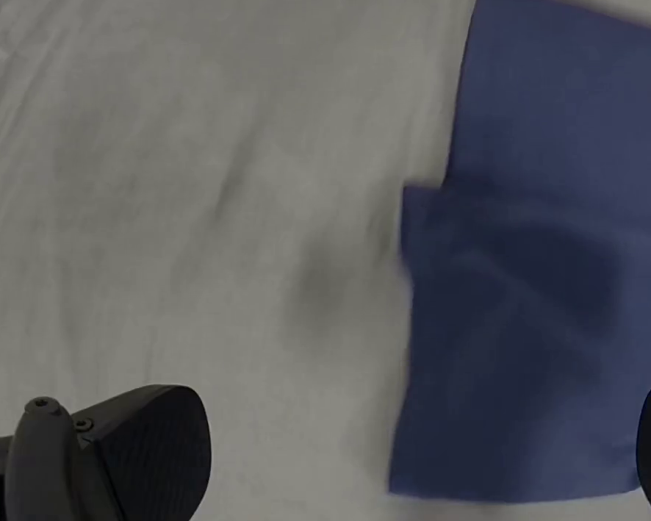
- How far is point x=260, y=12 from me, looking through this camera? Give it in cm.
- 29.4 centimetres
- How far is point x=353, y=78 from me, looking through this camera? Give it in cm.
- 24.9 centimetres
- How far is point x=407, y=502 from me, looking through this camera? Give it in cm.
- 16.9 centimetres
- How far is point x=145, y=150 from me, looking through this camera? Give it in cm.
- 26.5 centimetres
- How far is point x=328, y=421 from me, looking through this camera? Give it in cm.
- 18.8 centimetres
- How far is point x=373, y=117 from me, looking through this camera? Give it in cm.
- 23.6 centimetres
